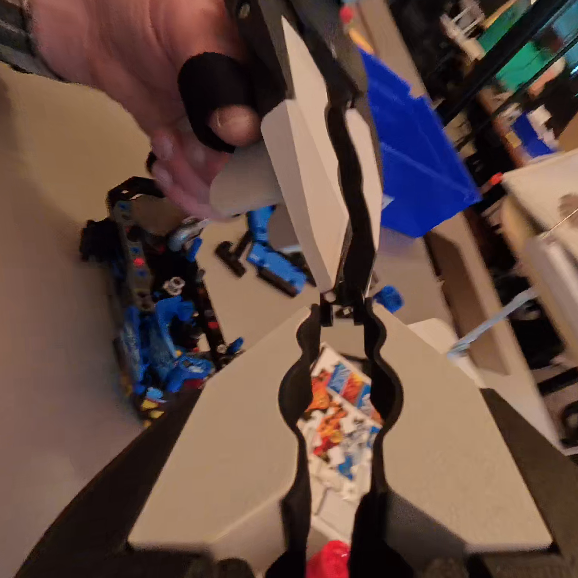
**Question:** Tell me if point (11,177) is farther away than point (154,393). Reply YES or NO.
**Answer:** YES

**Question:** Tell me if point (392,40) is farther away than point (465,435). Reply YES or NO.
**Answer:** YES

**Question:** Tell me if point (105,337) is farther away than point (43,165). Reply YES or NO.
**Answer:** NO

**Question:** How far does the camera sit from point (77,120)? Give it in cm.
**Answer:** roughly 36.5cm

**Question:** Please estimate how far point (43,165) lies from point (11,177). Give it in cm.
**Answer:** roughly 2.5cm

